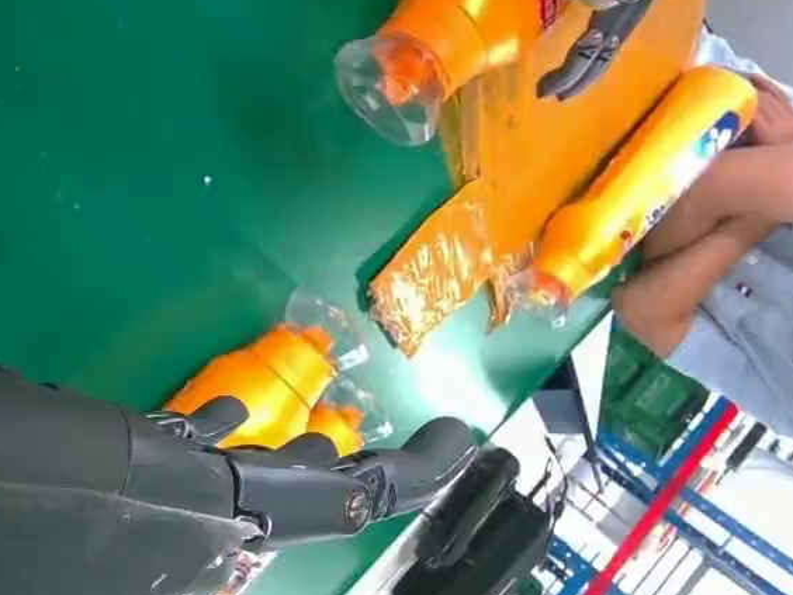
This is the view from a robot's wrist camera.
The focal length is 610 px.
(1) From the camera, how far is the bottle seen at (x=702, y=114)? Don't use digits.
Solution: fifty-two centimetres
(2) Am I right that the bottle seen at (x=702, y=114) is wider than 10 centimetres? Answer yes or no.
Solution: no
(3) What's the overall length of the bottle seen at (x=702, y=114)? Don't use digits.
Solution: twenty-eight centimetres
